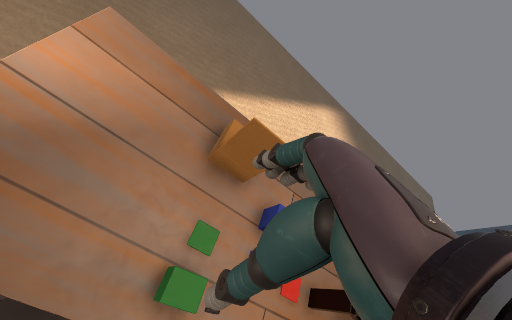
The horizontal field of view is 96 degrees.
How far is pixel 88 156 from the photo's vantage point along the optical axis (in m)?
0.377

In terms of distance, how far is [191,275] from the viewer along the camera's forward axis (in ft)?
1.198

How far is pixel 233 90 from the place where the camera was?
1.792 metres

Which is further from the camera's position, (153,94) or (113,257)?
(153,94)

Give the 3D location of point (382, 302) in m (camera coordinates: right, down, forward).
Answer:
(0.035, 0.040, 0.065)

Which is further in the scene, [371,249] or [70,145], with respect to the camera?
[70,145]

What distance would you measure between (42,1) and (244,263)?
5.765 ft

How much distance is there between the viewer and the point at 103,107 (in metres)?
0.419

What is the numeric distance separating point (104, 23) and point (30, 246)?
1.428 feet

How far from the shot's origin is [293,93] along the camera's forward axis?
2281mm

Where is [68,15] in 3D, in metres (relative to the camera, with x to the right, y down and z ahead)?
(-1.006, -0.775, 1.248)

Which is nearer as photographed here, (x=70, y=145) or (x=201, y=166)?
(x=70, y=145)

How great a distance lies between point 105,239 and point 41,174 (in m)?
0.129

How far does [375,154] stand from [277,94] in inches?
62.13

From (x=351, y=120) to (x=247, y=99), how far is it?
1571 mm

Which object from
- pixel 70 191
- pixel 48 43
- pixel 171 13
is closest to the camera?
pixel 70 191

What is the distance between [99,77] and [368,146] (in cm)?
292.5

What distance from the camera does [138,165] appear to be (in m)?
0.418

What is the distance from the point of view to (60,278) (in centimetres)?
30.7

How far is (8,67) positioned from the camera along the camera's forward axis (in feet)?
1.176

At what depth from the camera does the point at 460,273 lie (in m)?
0.053

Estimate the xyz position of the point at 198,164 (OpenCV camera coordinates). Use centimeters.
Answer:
(-12.1, 0.9, 49.0)

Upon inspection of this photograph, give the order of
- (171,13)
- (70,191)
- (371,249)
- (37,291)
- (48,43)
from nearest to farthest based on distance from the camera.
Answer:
(371,249), (37,291), (70,191), (48,43), (171,13)
